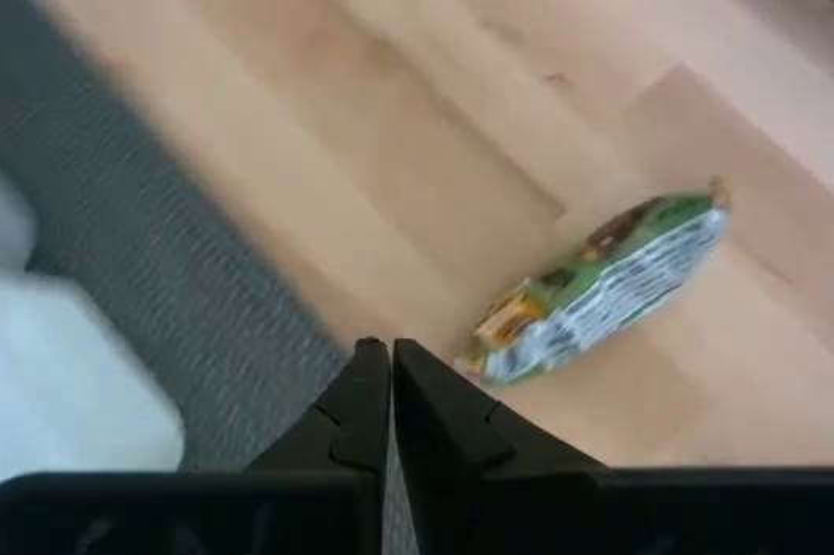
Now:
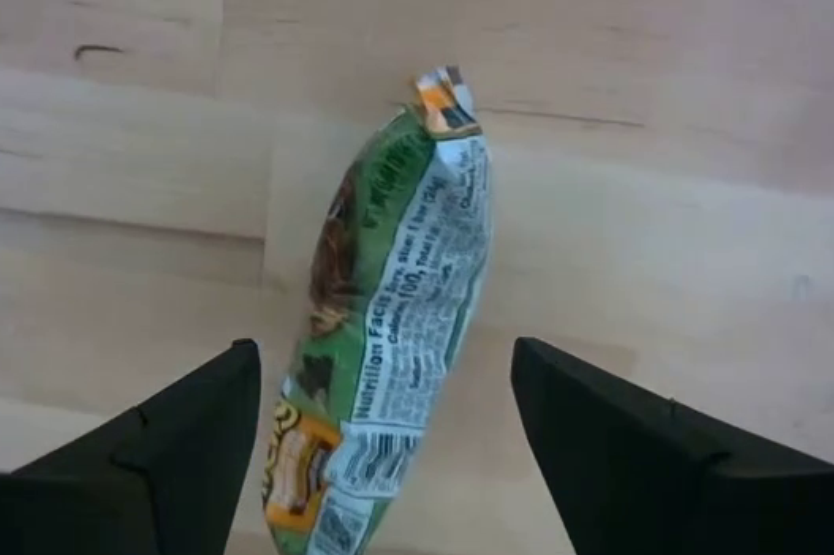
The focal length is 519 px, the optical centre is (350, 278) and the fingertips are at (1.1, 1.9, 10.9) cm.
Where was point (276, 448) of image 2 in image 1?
[498, 306]
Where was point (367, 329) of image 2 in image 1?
[601, 275]
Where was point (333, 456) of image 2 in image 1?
[537, 323]
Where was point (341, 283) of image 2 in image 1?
[607, 244]
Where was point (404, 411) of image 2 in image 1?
[588, 327]
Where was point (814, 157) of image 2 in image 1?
out of view
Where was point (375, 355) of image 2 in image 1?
[596, 290]
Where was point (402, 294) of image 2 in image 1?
[631, 271]
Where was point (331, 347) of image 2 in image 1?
[579, 270]
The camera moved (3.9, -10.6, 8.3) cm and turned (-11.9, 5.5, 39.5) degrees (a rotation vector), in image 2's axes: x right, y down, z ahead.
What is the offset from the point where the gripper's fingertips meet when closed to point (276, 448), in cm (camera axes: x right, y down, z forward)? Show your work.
Same point in image 1: (498, 306)
Lens distortion: small
With the camera's turn undone = (498, 306) rotated by (11.9, -5.5, -39.5) degrees = (400, 121)
Disparity in y = 121 - 448 = -327 px
Pixels from centre = 121 - 278 = -157 px
Depth = (focal length * move down - pixels from centre * move ahead) / disparity = (519 * (-10.6) - (-157) * 8.3) / (-327) = (-5501.4 - (-1303.1)) / (-327) = -4198.3 / (-327) = 12.8 cm
Right of the camera = (x - centre x) * depth / focal length = (276 - 350) * 12.8 / 519 = -1.8 cm
Down from the camera = (y - centre y) * depth / focal length = (448 - 278) * 12.8 / 519 = 4.2 cm
From the fingertips = (right, down, depth) - fingertips = (-1.8, 4.2, 12.8) - (1.1, 1.9, 10.9) = (-2.9, 2.3, 1.9) cm
Would closing now pinch that exact spot? no
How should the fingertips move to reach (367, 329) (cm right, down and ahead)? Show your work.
Same point in image 1: (601, 275)
Lens distortion: small
With the camera's turn undone = (601, 275) rotated by (11.9, -5.5, -39.5) degrees = (462, 29)
Disparity in y = 29 - 329 = -300 px
Pixels from centre = 29 - 278 = -249 px
Depth = (focal length * move down - pixels from centre * move ahead) / disparity = (519 * (-10.6) - (-249) * 8.3) / (-300) = (-5501.4 - (-2066.7)) / (-300) = -3434.7 / (-300) = 11.4 cm
Right of the camera = (x - centre x) * depth / focal length = (367 - 350) * 11.4 / 519 = 0.4 cm
Down from the camera = (y - centre y) * depth / focal length = (329 - 278) * 11.4 / 519 = 1.1 cm
From the fingertips = (right, down, depth) - fingertips = (0.4, 1.1, 11.4) - (1.1, 1.9, 10.9) = (-0.7, -0.8, 0.5) cm
Would closing now pinch that exact spot? maybe
